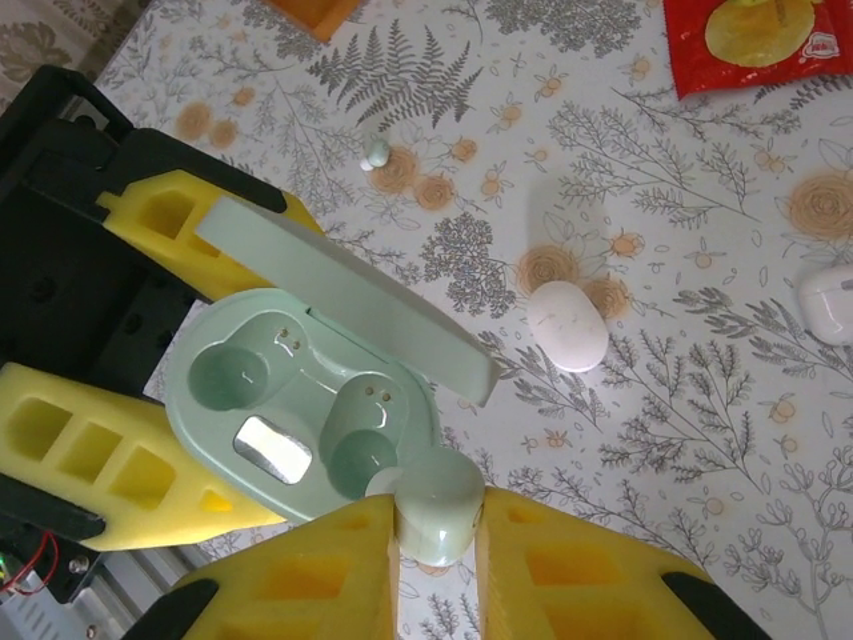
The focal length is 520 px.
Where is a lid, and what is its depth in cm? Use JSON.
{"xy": [351, 296], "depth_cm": 7.5}
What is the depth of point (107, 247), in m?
0.139
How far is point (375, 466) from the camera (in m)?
0.104
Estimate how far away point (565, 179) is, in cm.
36.7
